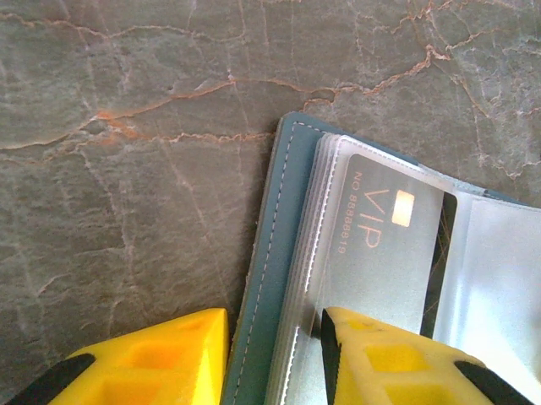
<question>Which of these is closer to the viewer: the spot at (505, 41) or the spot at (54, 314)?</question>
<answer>the spot at (54, 314)</answer>
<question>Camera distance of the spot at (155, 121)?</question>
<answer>8.8 centimeters</answer>
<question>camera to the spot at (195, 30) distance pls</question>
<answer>9.2 centimeters</answer>
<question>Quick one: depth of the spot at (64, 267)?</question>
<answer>7.8 centimeters</answer>
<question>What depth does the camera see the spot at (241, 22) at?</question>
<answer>9.8 centimeters</answer>
